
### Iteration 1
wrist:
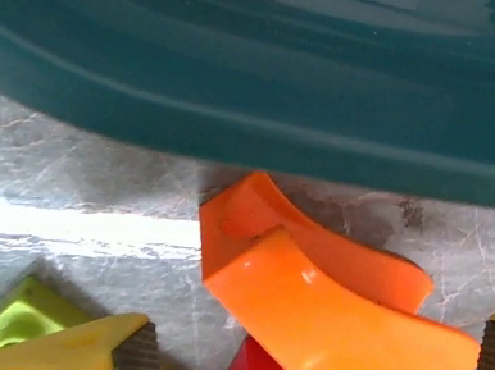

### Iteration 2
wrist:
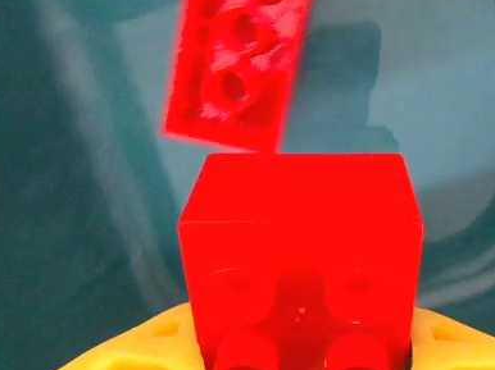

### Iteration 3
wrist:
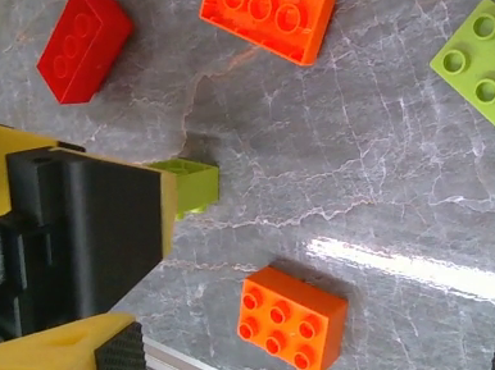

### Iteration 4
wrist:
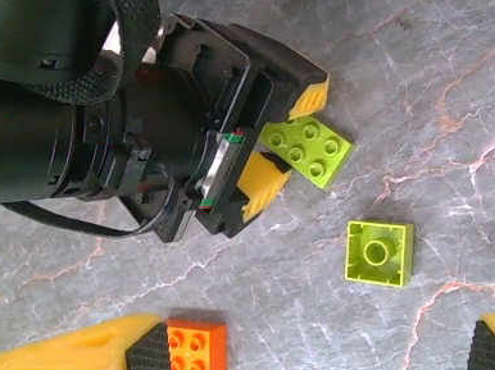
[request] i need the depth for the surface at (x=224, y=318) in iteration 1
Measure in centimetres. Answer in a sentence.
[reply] Its depth is about 14.2 cm.
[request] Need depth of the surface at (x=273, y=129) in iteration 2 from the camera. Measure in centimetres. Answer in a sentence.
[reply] It's 13.8 cm away.
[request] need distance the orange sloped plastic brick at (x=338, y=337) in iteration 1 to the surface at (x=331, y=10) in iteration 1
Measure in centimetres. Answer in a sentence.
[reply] The distance is about 7.1 cm.
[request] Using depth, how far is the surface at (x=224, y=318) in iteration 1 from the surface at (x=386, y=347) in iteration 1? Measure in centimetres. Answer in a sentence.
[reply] They're about 4.8 cm apart.
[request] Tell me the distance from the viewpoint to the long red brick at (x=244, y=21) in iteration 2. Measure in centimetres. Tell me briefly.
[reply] Depth: 13.2 cm.
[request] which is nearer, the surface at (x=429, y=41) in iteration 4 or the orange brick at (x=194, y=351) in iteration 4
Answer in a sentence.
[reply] That's the surface at (x=429, y=41) in iteration 4.
